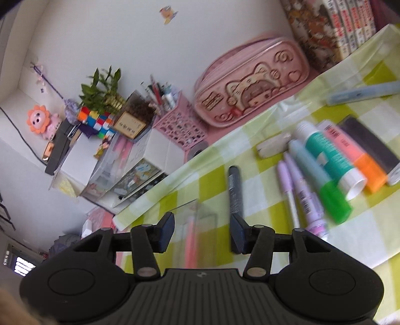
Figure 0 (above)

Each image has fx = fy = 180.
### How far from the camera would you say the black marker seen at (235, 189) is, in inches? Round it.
About 10 inches

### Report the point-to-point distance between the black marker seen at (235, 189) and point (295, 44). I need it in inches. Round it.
About 10 inches

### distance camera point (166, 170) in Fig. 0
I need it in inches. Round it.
About 14 inches

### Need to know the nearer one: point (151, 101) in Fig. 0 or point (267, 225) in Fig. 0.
Point (267, 225) in Fig. 0

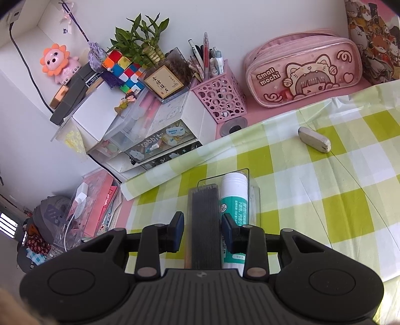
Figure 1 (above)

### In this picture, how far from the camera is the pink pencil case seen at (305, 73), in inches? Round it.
About 9 inches

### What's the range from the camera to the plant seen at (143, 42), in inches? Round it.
About 11 inches

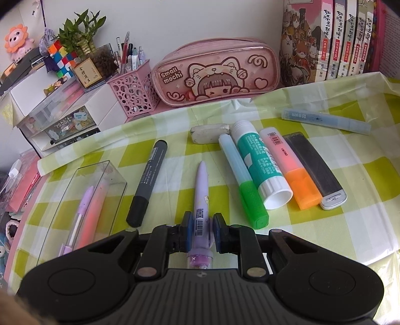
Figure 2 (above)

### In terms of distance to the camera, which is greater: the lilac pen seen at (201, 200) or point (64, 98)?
Point (64, 98)

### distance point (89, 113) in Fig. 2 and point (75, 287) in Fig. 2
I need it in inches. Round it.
About 12 inches

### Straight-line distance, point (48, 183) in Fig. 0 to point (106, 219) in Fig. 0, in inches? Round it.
About 13 inches

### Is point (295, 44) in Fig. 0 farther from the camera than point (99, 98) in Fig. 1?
No

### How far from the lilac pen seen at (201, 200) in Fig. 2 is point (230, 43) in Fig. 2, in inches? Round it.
About 10 inches

